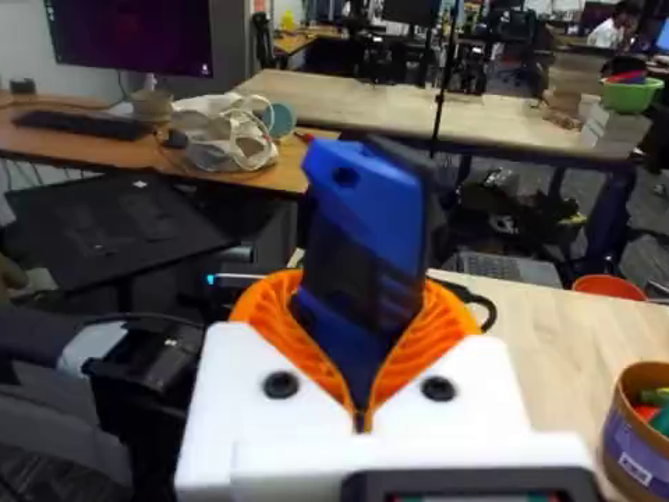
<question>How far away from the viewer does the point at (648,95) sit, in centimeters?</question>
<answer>197.3 cm</answer>
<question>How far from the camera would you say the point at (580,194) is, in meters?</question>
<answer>3.312 m</answer>
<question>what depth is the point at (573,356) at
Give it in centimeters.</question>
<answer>74.1 cm</answer>
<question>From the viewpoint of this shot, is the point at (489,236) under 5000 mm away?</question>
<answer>yes</answer>
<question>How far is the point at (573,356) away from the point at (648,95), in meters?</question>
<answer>1.706 m</answer>
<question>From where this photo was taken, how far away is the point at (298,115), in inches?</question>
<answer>77.1 in</answer>
